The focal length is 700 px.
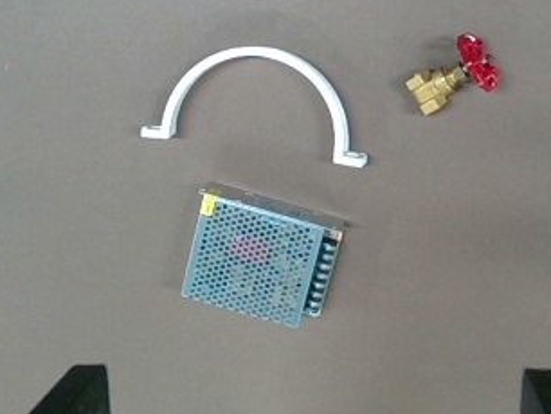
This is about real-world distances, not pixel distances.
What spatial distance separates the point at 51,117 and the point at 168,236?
153 mm

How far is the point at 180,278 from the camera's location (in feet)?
2.244

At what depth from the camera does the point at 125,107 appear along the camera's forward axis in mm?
649

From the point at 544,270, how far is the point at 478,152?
12.7cm

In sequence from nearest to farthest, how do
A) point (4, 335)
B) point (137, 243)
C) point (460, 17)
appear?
point (460, 17) < point (137, 243) < point (4, 335)

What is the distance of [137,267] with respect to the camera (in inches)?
27.12

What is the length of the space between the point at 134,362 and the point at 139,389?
0.094 feet

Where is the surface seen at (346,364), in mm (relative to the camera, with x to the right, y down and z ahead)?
(69, 149, 678)

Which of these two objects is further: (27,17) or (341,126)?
(27,17)

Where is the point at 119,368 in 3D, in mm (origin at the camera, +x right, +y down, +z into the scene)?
(-149, 155, 721)

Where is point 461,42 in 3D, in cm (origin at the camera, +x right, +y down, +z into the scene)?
(15.3, -13.5, 55.0)

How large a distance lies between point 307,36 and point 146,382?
372 millimetres

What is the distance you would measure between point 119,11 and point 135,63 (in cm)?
4.8

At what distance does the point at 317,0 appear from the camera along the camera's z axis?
0.593 m

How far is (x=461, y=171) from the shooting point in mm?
609

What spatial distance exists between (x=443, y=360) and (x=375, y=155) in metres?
0.207

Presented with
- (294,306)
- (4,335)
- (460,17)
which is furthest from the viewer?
(4,335)

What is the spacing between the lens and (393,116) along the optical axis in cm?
60.7

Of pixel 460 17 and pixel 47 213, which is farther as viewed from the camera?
pixel 47 213

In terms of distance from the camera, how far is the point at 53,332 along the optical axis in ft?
2.371

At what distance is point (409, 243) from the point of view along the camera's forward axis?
63.6 centimetres

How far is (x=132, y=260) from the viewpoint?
27.09 inches
